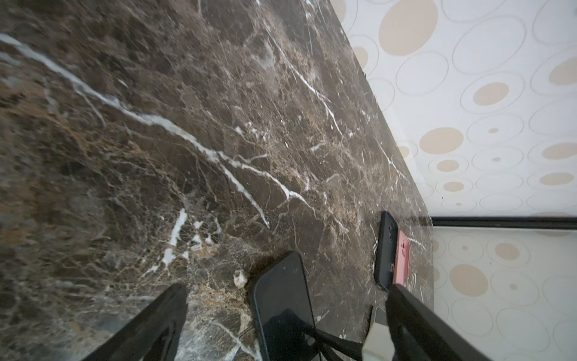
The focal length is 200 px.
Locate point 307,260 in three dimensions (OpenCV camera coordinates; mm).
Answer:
(28, 96, 259)

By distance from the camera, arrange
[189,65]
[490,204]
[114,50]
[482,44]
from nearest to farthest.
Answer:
[114,50] < [189,65] < [482,44] < [490,204]

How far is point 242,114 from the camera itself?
213 millimetres

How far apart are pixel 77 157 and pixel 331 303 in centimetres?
30.5

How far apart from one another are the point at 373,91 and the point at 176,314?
606mm

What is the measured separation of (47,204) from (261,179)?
15.3cm

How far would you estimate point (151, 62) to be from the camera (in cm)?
15.7

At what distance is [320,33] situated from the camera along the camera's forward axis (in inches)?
13.78

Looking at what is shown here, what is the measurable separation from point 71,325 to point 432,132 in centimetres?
75.2

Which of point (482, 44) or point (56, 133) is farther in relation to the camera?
point (482, 44)

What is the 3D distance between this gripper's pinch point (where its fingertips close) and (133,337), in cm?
5.6

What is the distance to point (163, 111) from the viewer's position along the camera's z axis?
6.24 inches

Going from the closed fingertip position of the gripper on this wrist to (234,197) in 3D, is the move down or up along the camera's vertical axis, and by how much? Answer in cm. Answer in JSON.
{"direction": "up", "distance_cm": 3.6}

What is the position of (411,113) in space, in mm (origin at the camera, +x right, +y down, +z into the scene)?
(350, -174, 560)

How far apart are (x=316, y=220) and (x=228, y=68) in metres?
0.202

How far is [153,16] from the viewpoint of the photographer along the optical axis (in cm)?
16.2

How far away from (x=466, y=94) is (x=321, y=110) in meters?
0.416

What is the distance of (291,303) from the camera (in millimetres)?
217

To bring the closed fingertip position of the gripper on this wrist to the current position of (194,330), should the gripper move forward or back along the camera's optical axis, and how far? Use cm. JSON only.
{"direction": "forward", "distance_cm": 6.2}

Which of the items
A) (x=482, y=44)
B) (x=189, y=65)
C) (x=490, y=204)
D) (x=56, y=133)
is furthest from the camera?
(x=490, y=204)

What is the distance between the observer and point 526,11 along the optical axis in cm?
35.0

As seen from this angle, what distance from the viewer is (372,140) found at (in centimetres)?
46.3

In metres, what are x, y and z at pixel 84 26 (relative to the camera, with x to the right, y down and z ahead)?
(-0.131, -0.094, 0.131)

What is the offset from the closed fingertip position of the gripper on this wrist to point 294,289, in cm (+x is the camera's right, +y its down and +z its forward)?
(1.0, 6.1, 12.9)

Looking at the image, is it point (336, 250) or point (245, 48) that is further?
point (336, 250)

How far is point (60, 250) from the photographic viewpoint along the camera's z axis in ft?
0.370
